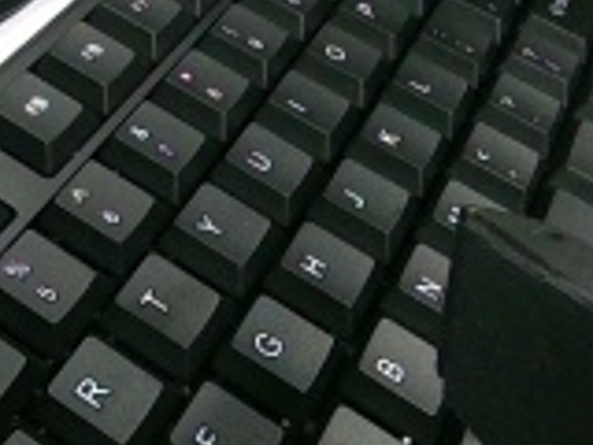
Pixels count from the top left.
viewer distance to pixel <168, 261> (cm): 14
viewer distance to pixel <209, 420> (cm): 12
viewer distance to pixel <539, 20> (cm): 21
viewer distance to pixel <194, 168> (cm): 15
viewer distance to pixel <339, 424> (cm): 13
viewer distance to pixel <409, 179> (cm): 17
